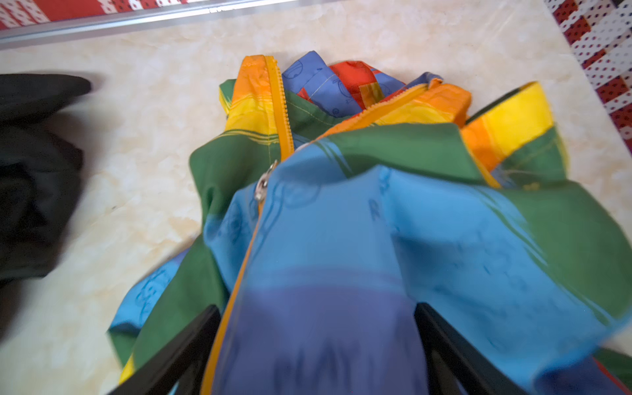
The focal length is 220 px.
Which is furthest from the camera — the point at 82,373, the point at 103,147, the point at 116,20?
the point at 116,20

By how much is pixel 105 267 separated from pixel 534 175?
30.1 centimetres

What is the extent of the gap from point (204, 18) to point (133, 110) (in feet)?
0.399

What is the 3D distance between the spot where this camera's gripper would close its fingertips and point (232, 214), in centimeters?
6.2

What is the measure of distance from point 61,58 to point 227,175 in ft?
0.849

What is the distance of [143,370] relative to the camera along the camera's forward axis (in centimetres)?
6.7

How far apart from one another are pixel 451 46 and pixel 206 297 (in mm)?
300

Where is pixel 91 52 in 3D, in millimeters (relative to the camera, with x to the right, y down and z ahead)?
(-232, -134, 225)

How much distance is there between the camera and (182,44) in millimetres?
229

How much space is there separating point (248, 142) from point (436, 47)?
222 mm

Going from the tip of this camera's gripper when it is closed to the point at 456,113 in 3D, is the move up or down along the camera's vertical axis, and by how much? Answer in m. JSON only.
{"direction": "up", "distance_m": 0.095}

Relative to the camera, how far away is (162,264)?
0.571ft

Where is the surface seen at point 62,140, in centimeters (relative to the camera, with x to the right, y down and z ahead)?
(-21.1, -4.0, 18.1)

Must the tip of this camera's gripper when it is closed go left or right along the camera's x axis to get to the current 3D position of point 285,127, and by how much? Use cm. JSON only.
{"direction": "left", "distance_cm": 2.1}

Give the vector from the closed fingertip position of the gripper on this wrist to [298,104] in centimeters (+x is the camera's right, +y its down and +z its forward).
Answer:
(-1.6, -11.6, 8.0)

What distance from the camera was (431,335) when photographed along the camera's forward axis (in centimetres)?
7.9

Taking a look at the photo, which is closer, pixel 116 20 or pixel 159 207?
pixel 159 207

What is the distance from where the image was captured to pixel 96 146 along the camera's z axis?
19.9cm

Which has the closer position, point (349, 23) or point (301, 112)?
point (301, 112)

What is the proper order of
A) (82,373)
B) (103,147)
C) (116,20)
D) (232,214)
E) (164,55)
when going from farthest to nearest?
(116,20) > (164,55) > (103,147) > (82,373) > (232,214)

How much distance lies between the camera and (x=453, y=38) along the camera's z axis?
0.234 metres

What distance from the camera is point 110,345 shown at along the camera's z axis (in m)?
0.160

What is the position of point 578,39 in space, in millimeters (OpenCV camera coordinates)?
(310, -172, 265)

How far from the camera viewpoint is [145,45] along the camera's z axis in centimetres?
22.8

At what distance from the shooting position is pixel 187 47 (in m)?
0.227

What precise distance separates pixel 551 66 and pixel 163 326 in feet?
1.267

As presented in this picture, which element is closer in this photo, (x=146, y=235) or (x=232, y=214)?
(x=232, y=214)
